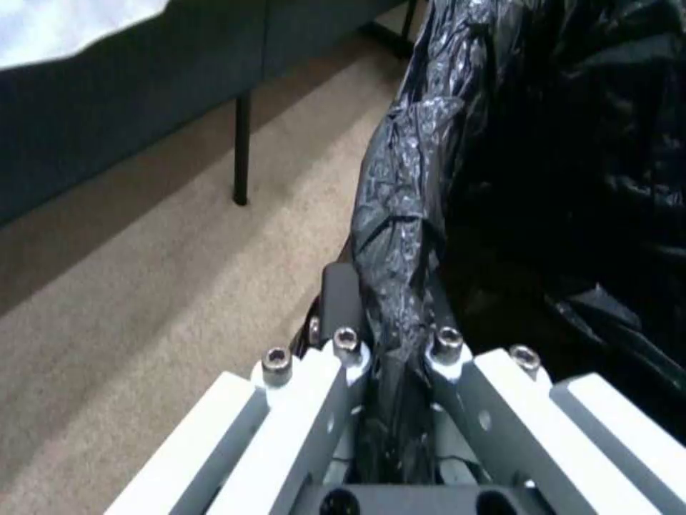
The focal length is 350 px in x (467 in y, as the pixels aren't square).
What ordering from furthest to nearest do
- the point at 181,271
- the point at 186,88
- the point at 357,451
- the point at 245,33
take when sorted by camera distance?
the point at 181,271, the point at 245,33, the point at 186,88, the point at 357,451

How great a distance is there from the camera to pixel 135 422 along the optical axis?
418mm

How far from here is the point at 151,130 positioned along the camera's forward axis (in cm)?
39.0

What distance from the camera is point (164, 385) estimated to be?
17.75 inches

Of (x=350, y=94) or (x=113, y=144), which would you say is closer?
(x=113, y=144)

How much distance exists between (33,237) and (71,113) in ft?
1.072

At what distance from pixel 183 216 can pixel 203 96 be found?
231mm

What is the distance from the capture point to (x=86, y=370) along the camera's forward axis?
437mm

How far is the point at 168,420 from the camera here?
0.429m

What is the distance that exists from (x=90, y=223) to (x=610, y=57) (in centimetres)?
66.7

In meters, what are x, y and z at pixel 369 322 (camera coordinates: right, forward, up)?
(0.008, 0.105, -0.015)

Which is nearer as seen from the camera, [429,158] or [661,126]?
[429,158]

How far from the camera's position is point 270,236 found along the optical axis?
0.647 meters

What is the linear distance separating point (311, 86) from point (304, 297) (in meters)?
0.614

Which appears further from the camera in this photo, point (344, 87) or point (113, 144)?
point (344, 87)

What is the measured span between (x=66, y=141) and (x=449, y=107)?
1.107ft

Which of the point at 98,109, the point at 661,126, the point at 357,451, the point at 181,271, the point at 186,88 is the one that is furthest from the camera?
the point at 181,271

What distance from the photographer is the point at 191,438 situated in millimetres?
68

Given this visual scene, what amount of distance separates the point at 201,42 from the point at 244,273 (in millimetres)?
275

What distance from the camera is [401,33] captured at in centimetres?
137.8

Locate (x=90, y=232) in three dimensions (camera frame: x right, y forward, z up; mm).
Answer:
(-402, 554, 29)

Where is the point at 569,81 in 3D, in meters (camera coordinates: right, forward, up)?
(0.111, 0.170, 0.064)

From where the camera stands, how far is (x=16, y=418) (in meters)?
0.391
